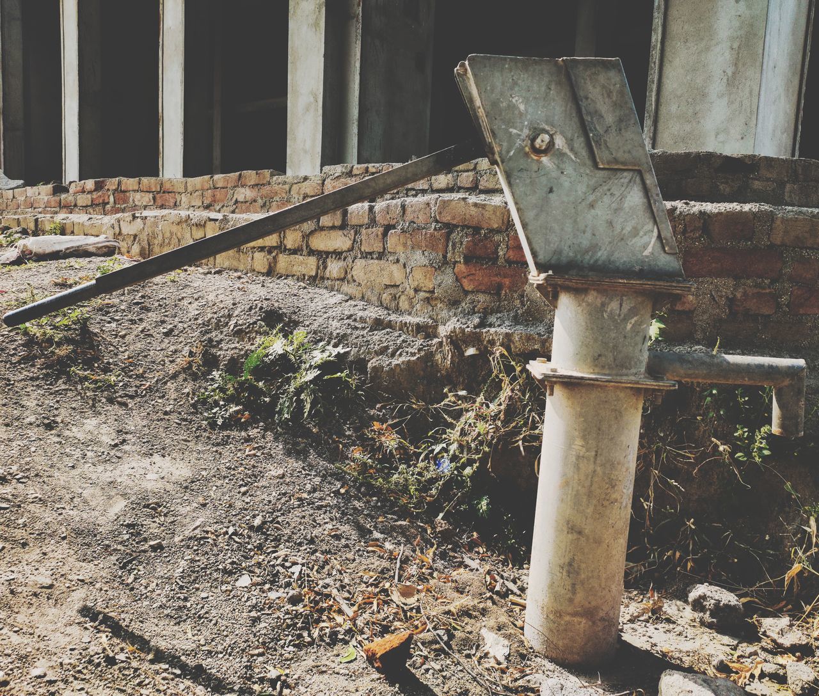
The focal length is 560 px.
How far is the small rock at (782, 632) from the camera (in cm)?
153.9
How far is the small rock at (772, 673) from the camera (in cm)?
141.3
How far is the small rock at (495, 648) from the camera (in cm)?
144.8
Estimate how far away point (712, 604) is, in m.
1.60
